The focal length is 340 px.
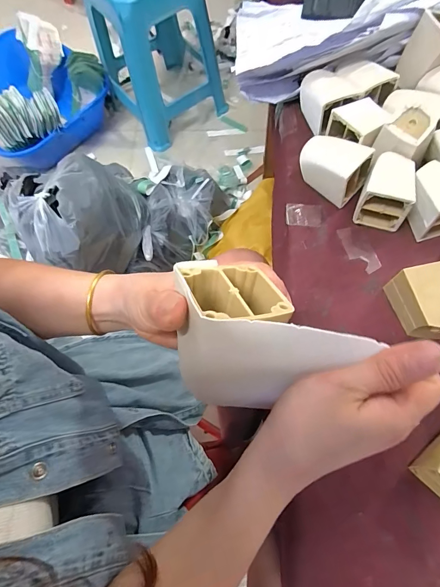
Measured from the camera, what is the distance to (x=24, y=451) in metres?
0.211

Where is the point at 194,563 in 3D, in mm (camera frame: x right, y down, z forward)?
(-15, 163, 194)

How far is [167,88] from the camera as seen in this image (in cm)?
154.1

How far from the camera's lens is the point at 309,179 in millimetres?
456

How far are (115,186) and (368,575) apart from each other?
94.9 centimetres

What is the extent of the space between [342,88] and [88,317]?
0.448 m

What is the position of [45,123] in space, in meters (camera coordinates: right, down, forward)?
(-0.595, -0.580, 1.249)

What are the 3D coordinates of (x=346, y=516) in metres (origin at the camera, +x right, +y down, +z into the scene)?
(0.124, 0.219, 0.311)

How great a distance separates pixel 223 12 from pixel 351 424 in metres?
2.203

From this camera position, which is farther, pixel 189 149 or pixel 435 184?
pixel 189 149

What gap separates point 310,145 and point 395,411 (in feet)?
1.223

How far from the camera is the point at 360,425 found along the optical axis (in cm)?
17.2

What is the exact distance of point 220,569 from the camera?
0.641 feet

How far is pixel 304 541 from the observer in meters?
0.311

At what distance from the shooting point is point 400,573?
0.289m

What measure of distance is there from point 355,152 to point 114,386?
0.403 meters

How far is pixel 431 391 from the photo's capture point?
0.600 ft

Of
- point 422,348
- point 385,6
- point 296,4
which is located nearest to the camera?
point 422,348

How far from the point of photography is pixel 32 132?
126.3 centimetres

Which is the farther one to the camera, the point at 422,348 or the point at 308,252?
the point at 308,252

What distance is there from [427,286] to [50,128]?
135.0cm

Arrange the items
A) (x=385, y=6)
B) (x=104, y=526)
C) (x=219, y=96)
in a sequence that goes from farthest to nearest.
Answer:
(x=219, y=96) > (x=385, y=6) > (x=104, y=526)

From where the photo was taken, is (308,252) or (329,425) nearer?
(329,425)
